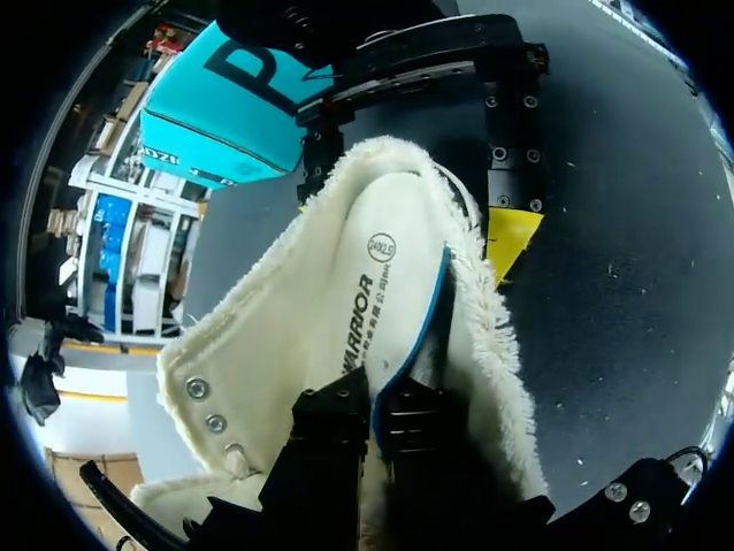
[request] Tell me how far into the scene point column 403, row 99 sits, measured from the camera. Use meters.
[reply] 0.144 meters.
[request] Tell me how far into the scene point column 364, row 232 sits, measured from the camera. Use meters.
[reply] 0.100 meters.
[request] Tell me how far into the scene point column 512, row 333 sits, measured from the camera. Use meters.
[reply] 0.087 meters.
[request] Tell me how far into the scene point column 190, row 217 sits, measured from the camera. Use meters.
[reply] 1.685 meters.
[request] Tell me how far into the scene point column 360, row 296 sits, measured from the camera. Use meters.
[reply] 0.099 meters.
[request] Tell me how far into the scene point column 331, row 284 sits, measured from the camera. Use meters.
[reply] 0.105 meters.
